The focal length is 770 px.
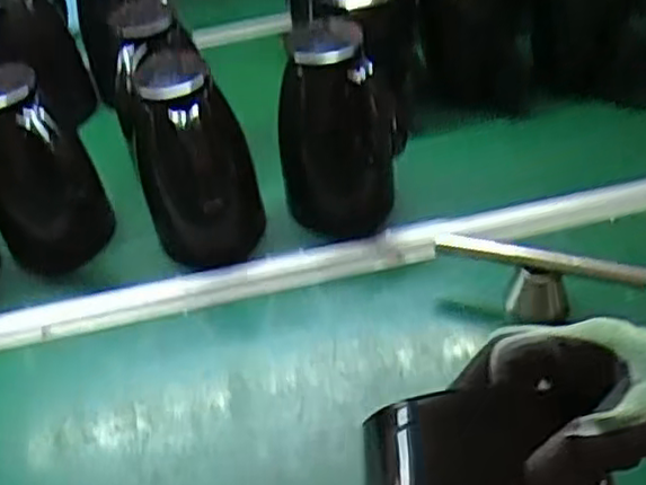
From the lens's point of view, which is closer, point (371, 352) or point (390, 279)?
point (371, 352)

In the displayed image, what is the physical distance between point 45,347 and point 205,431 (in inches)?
8.88

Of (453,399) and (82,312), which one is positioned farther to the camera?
(82,312)

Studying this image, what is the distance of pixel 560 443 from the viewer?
345mm

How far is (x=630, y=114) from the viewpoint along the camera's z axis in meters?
1.02

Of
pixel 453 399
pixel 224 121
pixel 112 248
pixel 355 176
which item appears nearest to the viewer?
pixel 453 399

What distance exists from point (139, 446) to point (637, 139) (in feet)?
2.45

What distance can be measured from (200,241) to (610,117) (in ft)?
1.83

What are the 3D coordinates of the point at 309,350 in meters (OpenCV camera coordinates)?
(-0.014, 0.112, 0.805)

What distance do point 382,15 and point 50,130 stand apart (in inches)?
15.63

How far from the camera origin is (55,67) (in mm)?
1138

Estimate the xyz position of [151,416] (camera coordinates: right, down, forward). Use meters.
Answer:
(-0.162, 0.164, 0.721)

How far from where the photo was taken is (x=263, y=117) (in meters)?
1.12

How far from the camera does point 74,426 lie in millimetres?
733

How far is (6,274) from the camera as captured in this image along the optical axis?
892 mm

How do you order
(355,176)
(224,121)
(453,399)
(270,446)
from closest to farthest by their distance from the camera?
(453,399), (270,446), (224,121), (355,176)

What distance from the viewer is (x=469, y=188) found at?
3.385 feet

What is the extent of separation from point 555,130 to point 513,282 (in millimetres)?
347

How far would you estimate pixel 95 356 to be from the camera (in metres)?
0.83

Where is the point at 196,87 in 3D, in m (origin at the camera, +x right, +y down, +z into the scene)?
(-0.125, -0.154, 0.762)

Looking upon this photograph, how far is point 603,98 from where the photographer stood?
102.2 centimetres

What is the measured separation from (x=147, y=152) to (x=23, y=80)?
0.491ft

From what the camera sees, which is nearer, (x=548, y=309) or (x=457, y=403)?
(x=457, y=403)
